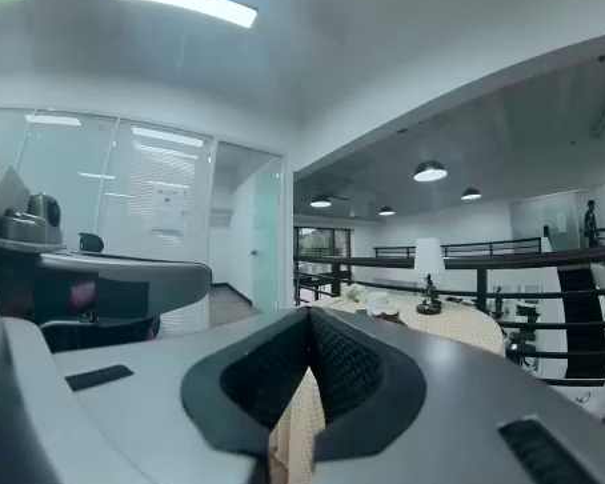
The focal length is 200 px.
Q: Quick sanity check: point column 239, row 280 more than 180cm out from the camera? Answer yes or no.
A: Yes
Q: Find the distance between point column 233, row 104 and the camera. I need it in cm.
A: 206.8cm
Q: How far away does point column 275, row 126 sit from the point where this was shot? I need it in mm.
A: 2383mm
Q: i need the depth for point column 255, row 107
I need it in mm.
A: 2213mm
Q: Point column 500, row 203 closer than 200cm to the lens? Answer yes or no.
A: No
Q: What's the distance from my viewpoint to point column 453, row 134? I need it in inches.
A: 116.7in
